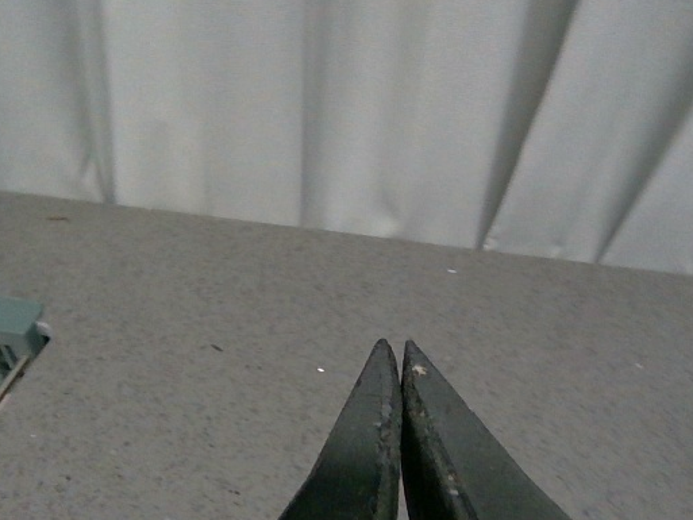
1. Tell me how far into the scene the surface at 366,122 sits, measured from the camera. (Unit: m) Roughly is fine. Answer in JSON.
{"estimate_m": 0.51}
2. What's the z-distance of the surface at 482,382 from the camera (m)? Roughly is fine. Answer in JSON.
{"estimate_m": 0.43}
3. the surface at 11,135 or the surface at 627,99 nearer to camera
Answer in JSON.
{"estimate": "surface at 627,99"}
